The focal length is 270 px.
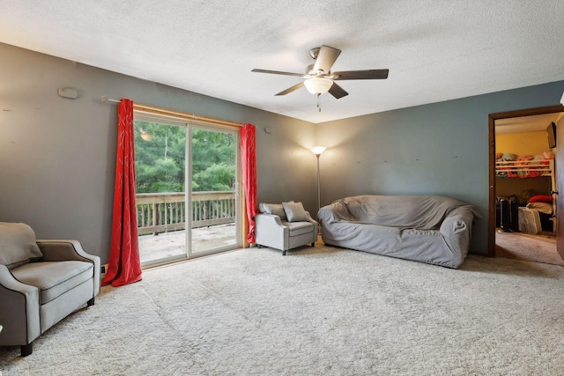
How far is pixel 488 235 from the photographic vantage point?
4.12m

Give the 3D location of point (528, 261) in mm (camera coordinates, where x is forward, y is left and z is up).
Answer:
(3781, -3485, -1047)

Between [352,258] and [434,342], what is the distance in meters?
2.09

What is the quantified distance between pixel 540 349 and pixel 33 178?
457 cm

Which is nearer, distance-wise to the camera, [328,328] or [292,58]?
[328,328]

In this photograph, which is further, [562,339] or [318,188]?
[318,188]

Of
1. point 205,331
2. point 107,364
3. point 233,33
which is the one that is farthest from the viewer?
point 233,33

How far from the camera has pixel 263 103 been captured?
15.2ft

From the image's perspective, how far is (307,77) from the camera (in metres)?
2.72

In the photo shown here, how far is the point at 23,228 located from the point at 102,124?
1370mm

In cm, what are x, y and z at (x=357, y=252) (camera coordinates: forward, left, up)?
(434, -122, -104)

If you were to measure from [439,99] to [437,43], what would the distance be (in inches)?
82.6

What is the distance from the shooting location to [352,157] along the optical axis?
5.63 m

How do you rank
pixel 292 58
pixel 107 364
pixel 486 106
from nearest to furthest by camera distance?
pixel 107 364 → pixel 292 58 → pixel 486 106

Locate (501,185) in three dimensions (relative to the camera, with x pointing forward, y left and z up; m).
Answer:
(7.05, -5.80, 0.07)

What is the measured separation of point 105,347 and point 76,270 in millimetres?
736

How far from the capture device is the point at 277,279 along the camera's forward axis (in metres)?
3.16

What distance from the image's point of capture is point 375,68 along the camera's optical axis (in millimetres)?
3246

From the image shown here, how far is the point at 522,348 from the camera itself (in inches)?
72.0

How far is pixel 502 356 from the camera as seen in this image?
1.75 metres

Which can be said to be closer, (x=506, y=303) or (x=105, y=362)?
(x=105, y=362)

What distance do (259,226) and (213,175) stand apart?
115cm

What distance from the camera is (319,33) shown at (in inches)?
95.0
